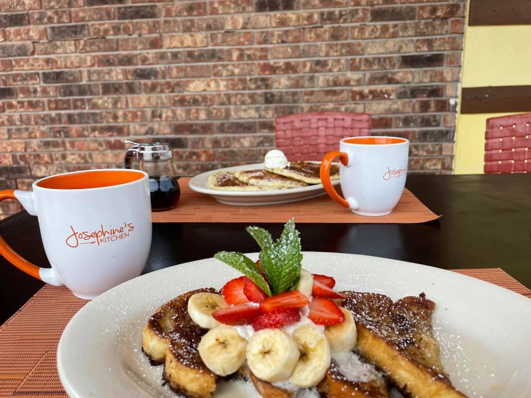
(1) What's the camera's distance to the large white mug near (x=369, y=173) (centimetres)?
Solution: 79.7 centimetres
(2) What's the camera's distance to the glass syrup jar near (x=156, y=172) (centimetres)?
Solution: 84.2 centimetres
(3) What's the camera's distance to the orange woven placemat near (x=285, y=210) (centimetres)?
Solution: 84.4 centimetres
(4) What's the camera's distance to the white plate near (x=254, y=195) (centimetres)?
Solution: 84.4 centimetres
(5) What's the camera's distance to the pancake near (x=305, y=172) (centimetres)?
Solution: 92.9 centimetres
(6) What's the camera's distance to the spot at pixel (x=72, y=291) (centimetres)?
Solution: 62.4 centimetres
